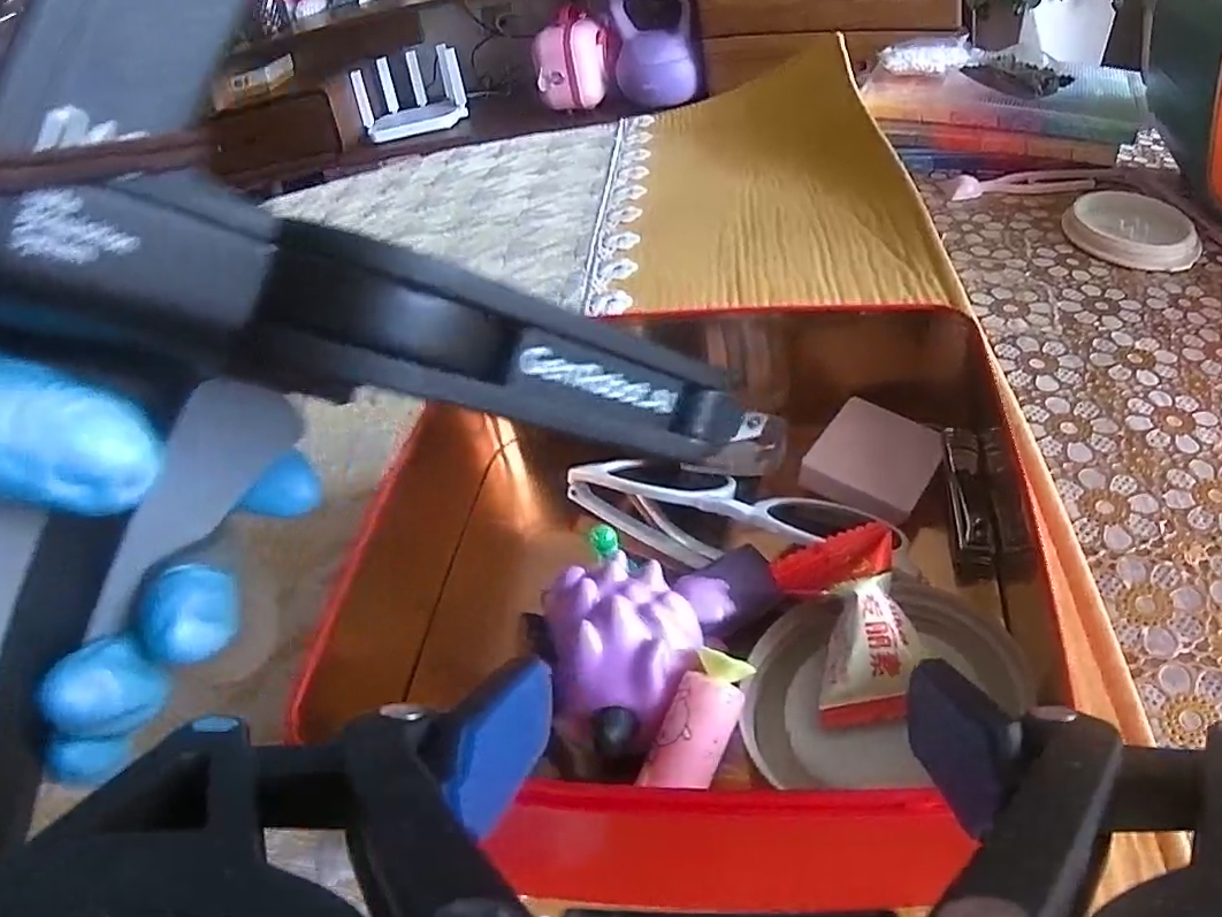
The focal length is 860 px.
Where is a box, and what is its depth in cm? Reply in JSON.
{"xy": [728, 830], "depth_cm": 16.2}
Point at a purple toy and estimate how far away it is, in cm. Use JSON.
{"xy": [625, 623], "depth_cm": 20.4}
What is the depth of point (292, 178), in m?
1.780
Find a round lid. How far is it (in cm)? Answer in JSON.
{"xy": [870, 739], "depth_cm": 20.2}
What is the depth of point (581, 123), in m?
1.611
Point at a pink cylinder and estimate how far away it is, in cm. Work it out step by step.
Pixel: (694, 726)
Edges: (661, 724), (725, 752)
Size in the image = √((725 - 661)² + (752 - 724)²) = 70 px
Physical size ≈ 1.7 cm
Depth = focal length × physical size / size in the image = 860 × 1.7 / 70 = 20.9 cm
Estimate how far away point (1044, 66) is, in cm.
49.4
